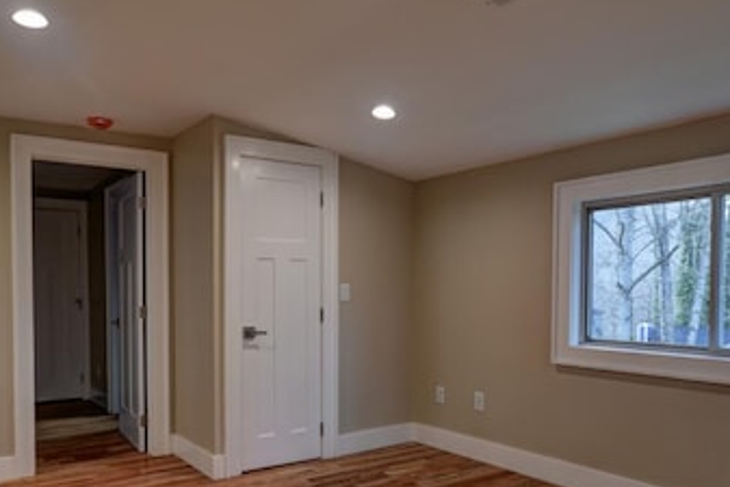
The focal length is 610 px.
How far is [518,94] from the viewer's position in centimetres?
329

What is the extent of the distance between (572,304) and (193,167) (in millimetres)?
2597

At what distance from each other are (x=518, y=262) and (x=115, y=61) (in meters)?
2.72

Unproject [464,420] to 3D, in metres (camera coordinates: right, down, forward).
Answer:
(0.72, 1.32, 4.43)

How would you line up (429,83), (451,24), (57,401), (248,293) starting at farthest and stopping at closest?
(57,401), (248,293), (429,83), (451,24)

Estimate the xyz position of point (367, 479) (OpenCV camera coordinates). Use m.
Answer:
(0.01, 1.53, 3.80)

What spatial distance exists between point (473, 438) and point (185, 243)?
2.48 meters

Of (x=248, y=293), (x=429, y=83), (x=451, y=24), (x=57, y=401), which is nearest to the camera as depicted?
(x=451, y=24)

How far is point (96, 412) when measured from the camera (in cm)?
547

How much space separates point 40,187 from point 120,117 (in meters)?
2.63

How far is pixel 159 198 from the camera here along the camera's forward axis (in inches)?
170

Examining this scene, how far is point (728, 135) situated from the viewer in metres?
3.25

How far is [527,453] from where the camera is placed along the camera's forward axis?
398cm

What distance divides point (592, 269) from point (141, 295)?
306 cm

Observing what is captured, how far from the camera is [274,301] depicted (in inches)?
160

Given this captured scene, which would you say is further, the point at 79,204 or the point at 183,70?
the point at 79,204

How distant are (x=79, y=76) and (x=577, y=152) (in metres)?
2.87

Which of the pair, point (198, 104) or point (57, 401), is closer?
point (198, 104)

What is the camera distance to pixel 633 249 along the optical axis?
3761mm

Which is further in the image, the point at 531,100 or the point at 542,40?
the point at 531,100

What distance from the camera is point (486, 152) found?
417 cm

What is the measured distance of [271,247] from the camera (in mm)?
4071

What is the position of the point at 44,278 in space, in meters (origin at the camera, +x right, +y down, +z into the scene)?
(-3.37, 0.37, 6.14)
